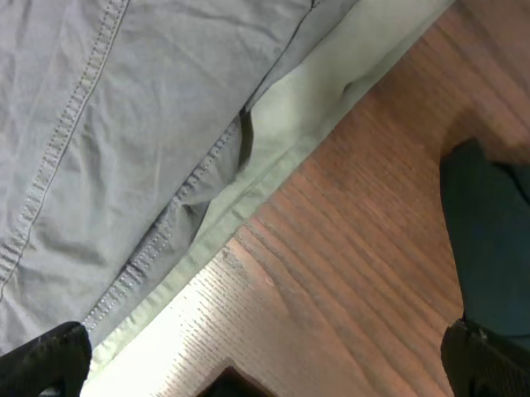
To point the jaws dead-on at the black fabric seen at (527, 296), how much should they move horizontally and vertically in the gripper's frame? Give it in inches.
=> Right by 6.8 inches, down by 3.5 inches.
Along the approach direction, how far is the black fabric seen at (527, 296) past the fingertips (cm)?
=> Approximately 12.6 centimeters.
